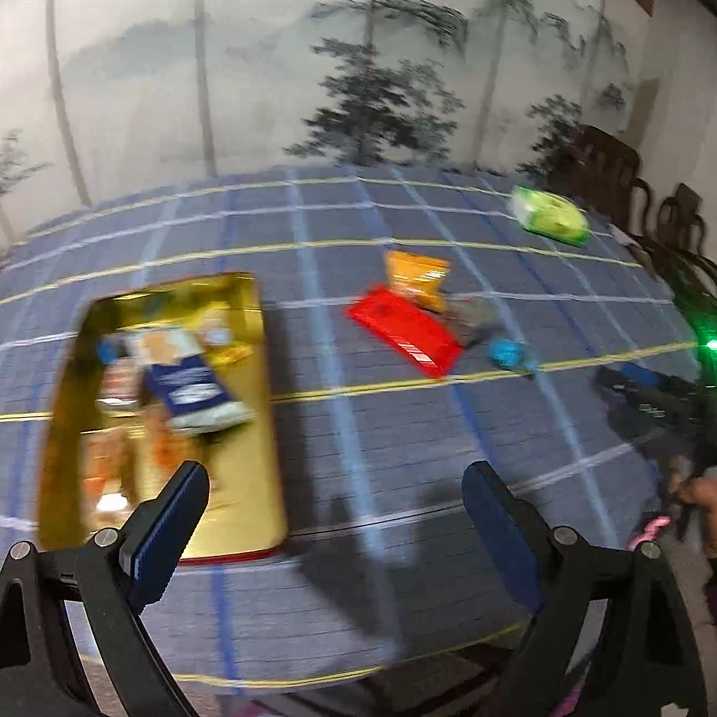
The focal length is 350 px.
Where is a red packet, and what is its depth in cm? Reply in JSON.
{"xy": [405, 326], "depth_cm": 31.5}
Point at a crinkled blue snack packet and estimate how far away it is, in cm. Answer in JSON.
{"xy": [181, 380], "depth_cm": 24.3}
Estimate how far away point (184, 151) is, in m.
0.881
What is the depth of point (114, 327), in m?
0.298
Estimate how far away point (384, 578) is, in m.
0.196
